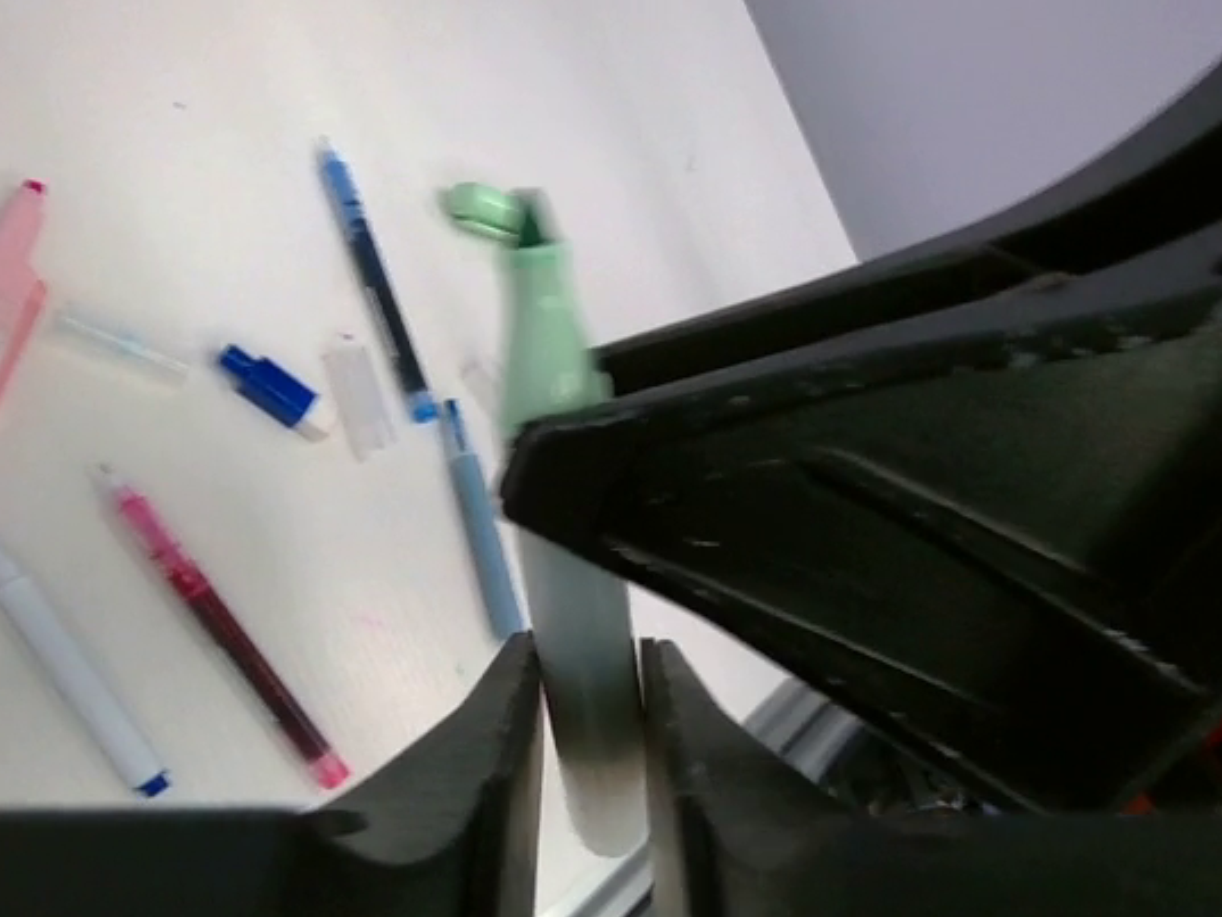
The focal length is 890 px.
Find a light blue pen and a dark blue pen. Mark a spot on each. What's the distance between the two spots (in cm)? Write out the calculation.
Light blue pen: pixel (476, 508), depth ≈ 35.7 cm
Dark blue pen: pixel (333, 171), depth ≈ 35.5 cm
Difference in the image plane ≈ 14.8 cm
Depth difference = 35.7 - 35.5 = 0.2 cm
Total distance = sqrt(difference in the image plane^2 + depth difference^2) = sqrt(14.8^2 + 0.2^2) = 14.8 cm
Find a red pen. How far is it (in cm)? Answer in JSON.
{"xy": [183, 574], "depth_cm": 27.2}
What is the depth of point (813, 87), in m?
0.755
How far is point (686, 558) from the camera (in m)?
0.105
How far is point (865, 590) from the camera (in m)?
0.104
